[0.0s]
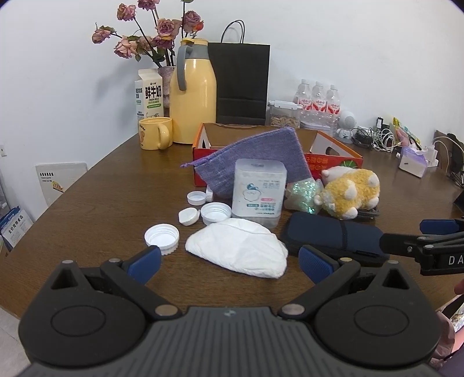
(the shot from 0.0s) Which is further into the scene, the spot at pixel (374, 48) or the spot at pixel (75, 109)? the spot at pixel (75, 109)
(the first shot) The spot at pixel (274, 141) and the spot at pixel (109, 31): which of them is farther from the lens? the spot at pixel (109, 31)
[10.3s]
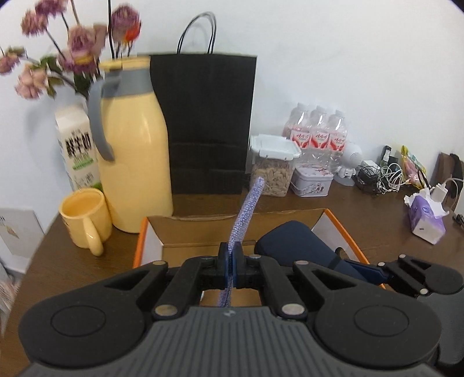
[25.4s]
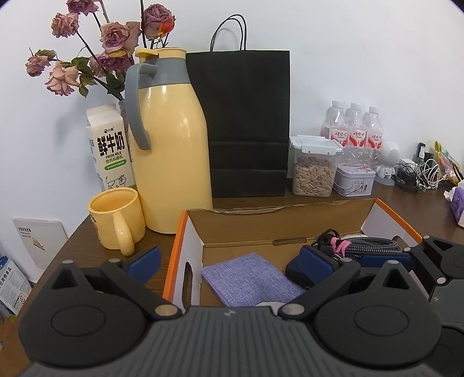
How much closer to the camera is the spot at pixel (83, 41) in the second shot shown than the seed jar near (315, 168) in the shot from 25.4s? 0.232 meters
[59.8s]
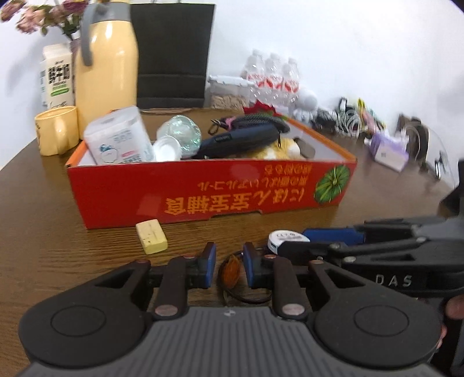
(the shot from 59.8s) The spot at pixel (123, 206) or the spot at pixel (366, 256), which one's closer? the spot at pixel (366, 256)
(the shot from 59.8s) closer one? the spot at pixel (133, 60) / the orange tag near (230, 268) the orange tag near (230, 268)
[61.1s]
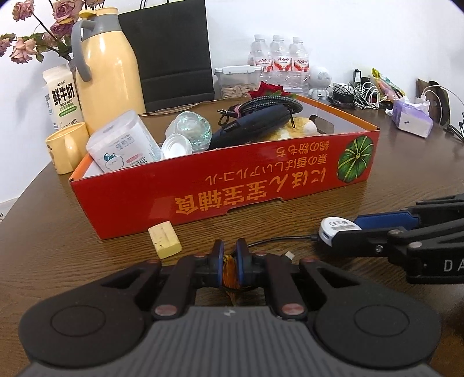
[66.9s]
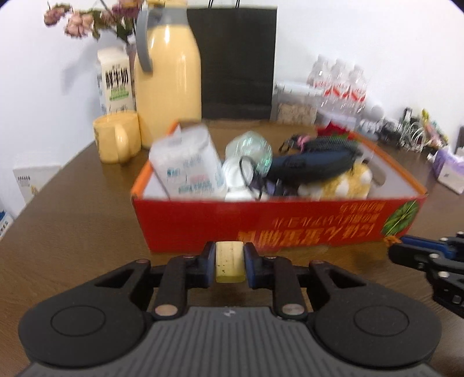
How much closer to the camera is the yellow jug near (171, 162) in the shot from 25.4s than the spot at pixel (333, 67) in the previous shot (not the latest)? 0.309 meters
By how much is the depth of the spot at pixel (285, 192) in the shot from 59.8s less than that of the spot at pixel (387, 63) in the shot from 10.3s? 0.243 meters
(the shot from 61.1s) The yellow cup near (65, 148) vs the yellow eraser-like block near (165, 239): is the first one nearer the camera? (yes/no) no
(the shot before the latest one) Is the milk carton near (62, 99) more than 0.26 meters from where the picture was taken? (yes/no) yes
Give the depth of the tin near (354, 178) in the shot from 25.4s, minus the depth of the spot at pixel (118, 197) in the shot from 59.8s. 0.295 meters
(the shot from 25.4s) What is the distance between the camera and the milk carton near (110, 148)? roughly 0.390 meters
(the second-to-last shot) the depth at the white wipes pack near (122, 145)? roughly 0.192 meters
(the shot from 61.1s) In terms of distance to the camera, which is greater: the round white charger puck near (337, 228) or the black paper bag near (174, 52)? the black paper bag
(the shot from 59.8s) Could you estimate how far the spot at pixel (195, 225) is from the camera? roughly 0.216 meters
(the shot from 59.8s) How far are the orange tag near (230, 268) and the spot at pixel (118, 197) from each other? roughly 0.114 meters
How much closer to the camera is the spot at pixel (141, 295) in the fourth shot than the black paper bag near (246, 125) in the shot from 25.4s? 0.367 meters
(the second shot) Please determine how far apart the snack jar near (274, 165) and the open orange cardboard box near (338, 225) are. roughly 0.212 meters
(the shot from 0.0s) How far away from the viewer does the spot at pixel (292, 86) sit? roughly 0.758 meters
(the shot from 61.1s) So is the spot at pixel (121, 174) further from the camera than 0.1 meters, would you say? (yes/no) yes
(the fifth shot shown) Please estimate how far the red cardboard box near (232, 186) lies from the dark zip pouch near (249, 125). roughly 0.080 meters
